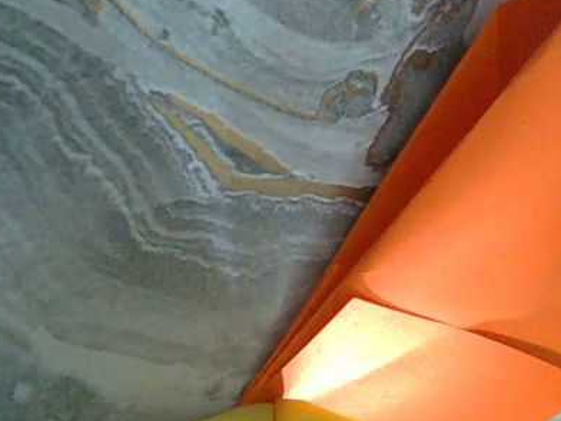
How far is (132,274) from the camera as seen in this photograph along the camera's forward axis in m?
0.069

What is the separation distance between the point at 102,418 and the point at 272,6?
5.8 centimetres

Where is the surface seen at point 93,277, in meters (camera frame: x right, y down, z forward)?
(-0.023, 0.008, 0.067)

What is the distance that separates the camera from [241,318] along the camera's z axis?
0.267 ft

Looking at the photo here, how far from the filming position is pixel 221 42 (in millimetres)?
65

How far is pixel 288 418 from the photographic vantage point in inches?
3.15

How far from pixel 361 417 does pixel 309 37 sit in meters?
0.065

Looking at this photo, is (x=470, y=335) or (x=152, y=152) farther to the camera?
(x=470, y=335)

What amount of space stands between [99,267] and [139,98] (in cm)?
2.1

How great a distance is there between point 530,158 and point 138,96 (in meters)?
0.057

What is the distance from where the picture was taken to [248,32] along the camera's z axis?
0.066 metres

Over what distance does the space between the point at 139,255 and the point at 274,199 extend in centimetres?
2.0

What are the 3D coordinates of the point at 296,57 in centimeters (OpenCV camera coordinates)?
(0.2, -1.9, 7.1)

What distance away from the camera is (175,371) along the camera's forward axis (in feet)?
0.257

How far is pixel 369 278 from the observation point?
3.24 inches

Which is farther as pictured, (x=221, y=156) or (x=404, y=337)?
(x=404, y=337)

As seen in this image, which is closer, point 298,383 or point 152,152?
point 152,152

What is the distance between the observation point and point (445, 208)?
8.1 centimetres

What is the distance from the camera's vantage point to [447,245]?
8.4 cm

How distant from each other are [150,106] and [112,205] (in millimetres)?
12

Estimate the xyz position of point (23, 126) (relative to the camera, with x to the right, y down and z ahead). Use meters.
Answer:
(-0.026, -0.009, 0.057)
